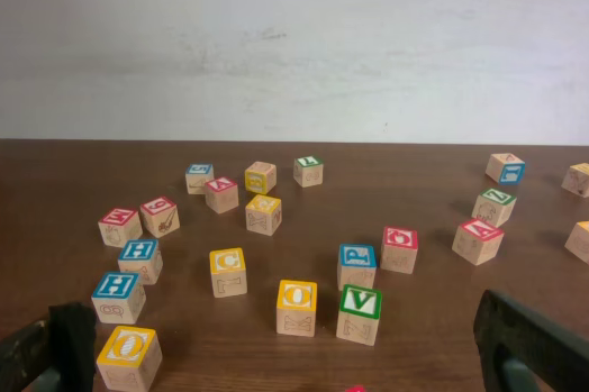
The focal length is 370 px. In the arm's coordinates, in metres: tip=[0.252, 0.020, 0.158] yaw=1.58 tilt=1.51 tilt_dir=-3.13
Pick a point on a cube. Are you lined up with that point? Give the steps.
Cube: at (297, 292)
Where the gripper would land if lowered vertically: below the picture
Error right in the picture ≈ 0.018 m
Error up in the picture ≈ 0.145 m
Picture right, in the arm's axes = (cos(yaw), sin(yaw)) = (cos(1.58), sin(1.58)) = (-0.009, 1.000)
Picture up, in the arm's axes = (-sin(yaw), cos(yaw)) = (-1.000, -0.009)
Move = error right × picture right + error up × picture up = 0.018 × (-0.009, 1.000) + 0.145 × (-1.000, -0.009) = (-0.145, 0.017) m
Target = tip + move = (0.252, 0.020) + (-0.145, 0.017) = (0.107, 0.037) m
Distance to move = √((-0.145)² + 0.017²) = 0.146 m
Lined up (within 0.02 m)? 0.146 ≥ 0.02, so no
